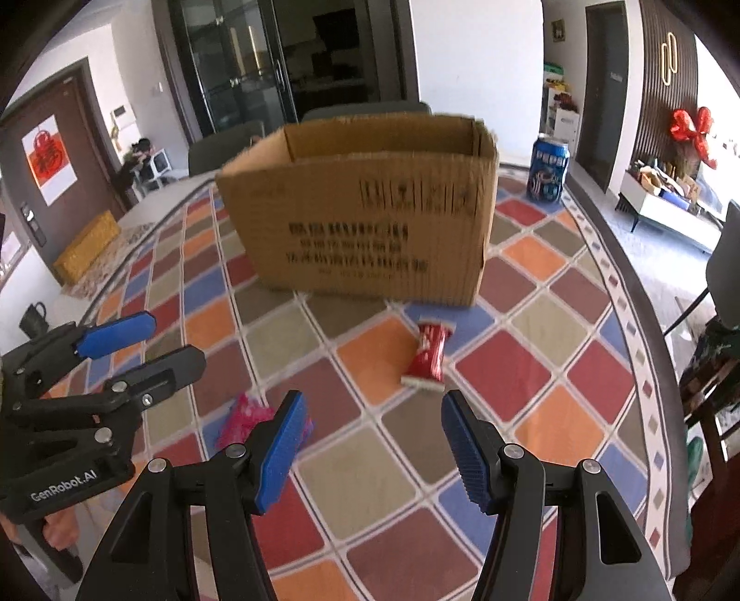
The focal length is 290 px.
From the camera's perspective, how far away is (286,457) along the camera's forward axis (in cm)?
8.7

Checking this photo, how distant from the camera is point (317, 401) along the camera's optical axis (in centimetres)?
22.7

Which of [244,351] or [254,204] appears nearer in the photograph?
[254,204]

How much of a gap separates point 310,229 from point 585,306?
0.967 ft

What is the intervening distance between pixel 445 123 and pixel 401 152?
0.063 metres

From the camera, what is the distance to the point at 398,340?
0.840 feet

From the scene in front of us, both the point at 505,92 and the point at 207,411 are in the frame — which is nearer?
the point at 207,411

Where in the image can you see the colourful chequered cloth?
[532, 319]

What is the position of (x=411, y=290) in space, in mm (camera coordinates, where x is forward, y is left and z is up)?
(263, -35, 26)

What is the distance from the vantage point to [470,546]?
0.457 ft

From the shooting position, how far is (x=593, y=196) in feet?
5.946

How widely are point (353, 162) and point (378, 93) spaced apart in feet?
5.226

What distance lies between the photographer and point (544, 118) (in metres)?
2.388

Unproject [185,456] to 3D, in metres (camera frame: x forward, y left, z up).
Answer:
(0.199, 0.175, -0.128)

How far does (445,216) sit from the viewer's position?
0.191 m

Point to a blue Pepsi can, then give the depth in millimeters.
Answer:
(548, 169), 335 millimeters

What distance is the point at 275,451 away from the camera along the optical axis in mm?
79

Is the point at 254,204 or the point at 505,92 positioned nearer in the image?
the point at 254,204

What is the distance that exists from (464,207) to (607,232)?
0.351m
